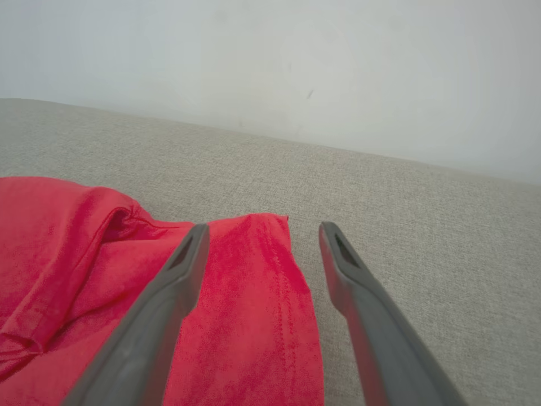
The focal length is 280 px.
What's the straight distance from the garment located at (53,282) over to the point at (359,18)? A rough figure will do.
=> About 403 millimetres
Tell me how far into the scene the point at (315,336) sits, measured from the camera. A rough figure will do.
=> About 132 millimetres
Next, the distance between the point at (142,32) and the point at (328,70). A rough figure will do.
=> About 298 millimetres
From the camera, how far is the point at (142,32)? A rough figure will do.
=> About 444 millimetres
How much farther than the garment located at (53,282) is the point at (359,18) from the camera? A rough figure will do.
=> About 208 millimetres
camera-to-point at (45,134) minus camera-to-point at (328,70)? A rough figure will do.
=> About -72 millimetres
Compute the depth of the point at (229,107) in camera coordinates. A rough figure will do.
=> About 473 millimetres
